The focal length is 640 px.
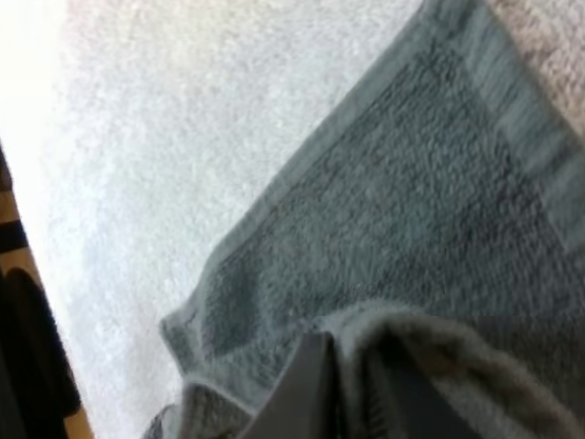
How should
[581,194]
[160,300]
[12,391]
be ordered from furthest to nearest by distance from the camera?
[12,391]
[160,300]
[581,194]

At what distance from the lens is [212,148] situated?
11.15 inches

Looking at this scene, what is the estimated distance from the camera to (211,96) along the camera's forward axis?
0.271 meters

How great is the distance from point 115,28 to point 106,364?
294mm

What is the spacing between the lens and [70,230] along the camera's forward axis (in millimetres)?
526

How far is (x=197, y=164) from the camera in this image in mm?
300

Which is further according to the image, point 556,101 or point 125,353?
point 125,353

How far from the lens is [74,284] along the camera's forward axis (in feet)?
1.826

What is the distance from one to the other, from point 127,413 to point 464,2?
45.3 centimetres

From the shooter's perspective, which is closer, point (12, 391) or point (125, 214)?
point (125, 214)

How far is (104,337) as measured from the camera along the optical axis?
0.519 meters

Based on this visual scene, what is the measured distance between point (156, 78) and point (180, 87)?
26 mm

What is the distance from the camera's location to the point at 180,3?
0.904 feet

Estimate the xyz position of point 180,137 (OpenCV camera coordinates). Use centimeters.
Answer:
(-5.3, -3.9, 30.7)

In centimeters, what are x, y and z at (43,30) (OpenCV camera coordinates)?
(-16.4, -12.5, 43.9)

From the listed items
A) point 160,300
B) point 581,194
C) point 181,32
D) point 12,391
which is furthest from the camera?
point 12,391

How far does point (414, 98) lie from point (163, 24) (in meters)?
0.164

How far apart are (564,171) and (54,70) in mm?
387

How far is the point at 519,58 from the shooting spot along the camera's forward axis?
141 mm

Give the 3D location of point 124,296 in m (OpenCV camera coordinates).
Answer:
(-0.116, 0.054, 0.452)

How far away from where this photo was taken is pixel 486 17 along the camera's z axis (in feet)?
0.476

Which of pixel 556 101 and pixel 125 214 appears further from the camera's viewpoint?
pixel 125 214

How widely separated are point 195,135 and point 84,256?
257 millimetres
